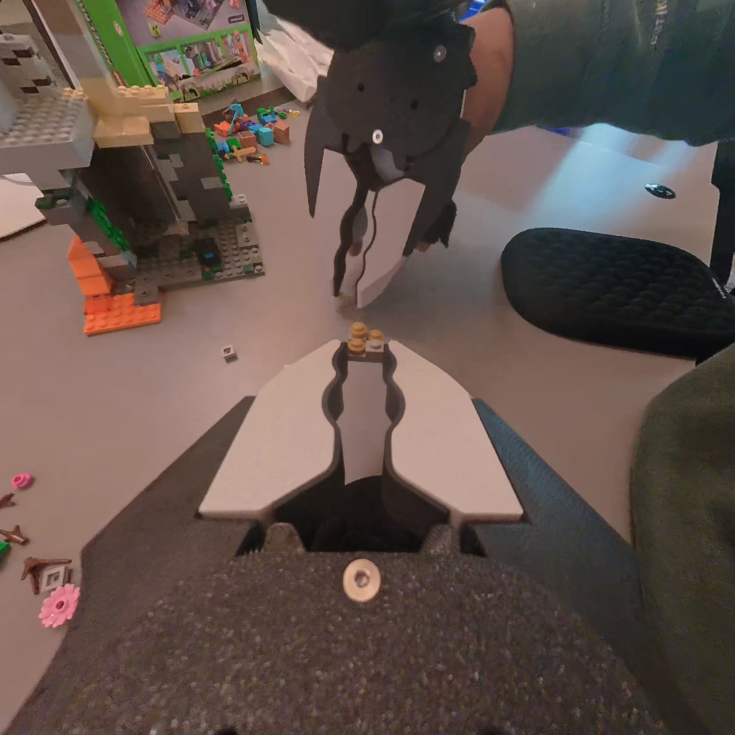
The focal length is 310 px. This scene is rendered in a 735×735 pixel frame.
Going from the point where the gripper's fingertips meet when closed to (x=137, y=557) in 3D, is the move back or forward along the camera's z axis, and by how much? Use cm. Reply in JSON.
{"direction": "back", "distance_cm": 8.9}

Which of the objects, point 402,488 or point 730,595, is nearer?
point 402,488

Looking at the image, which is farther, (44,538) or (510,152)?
(510,152)

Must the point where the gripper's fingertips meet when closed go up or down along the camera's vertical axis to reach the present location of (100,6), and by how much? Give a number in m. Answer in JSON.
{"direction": "up", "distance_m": 0.401}

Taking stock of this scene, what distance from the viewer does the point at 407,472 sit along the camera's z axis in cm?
7.1

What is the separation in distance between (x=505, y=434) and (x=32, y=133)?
0.280 m

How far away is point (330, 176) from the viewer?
19.1cm

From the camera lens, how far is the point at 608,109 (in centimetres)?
20.6

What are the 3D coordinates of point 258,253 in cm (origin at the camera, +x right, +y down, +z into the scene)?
(-9.5, -9.9, 27.0)

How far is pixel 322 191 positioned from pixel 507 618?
218mm

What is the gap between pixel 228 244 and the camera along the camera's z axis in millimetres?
275

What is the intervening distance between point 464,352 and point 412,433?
164mm

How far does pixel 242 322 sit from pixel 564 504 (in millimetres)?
226

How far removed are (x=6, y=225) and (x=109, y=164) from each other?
0.129 meters

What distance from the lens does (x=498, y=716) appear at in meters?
0.037

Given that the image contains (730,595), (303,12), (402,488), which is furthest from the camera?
(730,595)

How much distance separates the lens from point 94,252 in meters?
0.220

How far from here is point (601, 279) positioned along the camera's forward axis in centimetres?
25.5

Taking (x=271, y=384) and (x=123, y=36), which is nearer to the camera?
(x=271, y=384)

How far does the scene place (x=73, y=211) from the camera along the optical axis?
18.3 cm

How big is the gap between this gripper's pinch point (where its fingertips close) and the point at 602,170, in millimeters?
475

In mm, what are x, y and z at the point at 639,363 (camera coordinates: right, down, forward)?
(208, -3, 235)

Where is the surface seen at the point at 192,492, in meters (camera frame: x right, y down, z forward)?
(-0.037, 0.027, 0.065)

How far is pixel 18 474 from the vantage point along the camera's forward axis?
0.167m

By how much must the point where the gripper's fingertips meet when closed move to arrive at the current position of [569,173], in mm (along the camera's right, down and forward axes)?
(258, -237, 249)

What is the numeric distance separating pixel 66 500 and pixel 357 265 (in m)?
0.247

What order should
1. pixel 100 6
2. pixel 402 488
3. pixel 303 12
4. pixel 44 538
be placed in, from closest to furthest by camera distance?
pixel 402 488 → pixel 303 12 → pixel 44 538 → pixel 100 6
